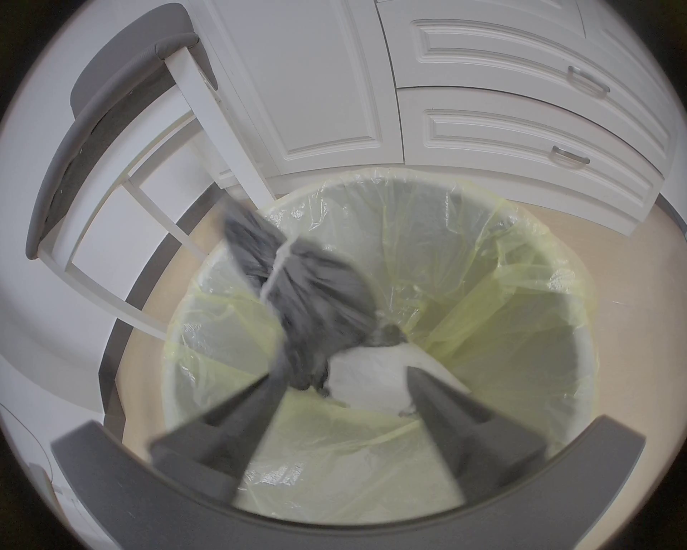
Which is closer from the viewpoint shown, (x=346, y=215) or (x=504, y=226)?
(x=504, y=226)

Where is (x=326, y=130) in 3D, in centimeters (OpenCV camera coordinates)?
(-4.3, -36.6, 39.3)

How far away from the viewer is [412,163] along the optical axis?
39.8 centimetres

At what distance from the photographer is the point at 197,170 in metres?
0.74

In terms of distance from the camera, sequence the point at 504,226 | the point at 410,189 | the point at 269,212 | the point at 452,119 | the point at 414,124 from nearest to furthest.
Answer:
the point at 504,226 → the point at 410,189 → the point at 269,212 → the point at 452,119 → the point at 414,124

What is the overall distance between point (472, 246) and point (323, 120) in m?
0.47

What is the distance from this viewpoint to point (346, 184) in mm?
127

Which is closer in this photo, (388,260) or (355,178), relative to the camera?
(355,178)

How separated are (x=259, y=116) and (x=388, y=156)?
14.77 inches

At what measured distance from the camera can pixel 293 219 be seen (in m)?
0.14

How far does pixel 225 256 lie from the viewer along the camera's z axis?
5.06 inches

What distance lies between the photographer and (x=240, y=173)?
18.8 cm

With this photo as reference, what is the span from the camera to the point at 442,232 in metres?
0.11

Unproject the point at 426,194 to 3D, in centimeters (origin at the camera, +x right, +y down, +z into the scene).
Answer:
(5.3, -5.2, 10.7)

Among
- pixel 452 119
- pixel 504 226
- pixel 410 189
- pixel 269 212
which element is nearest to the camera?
pixel 504 226

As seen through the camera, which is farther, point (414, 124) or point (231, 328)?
point (414, 124)

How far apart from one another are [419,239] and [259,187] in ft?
0.67

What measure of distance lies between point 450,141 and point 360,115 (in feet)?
0.68

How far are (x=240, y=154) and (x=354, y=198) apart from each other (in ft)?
0.52

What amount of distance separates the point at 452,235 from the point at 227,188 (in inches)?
36.56

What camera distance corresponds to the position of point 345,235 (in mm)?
151

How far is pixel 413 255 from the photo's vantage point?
14.0cm

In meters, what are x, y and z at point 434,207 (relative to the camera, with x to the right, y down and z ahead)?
(0.058, -0.044, 0.108)
